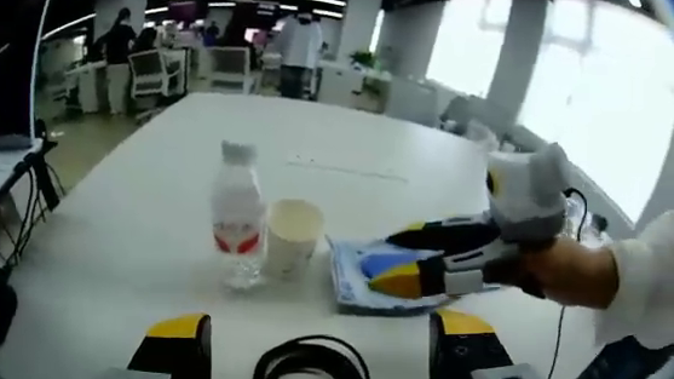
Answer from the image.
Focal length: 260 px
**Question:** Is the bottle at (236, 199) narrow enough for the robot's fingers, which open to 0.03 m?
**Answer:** no

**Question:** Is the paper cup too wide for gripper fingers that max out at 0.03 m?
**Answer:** yes

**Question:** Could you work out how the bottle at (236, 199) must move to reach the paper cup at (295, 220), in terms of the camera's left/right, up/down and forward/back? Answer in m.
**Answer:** right by 0.048 m, down by 0.022 m and forward by 0.071 m

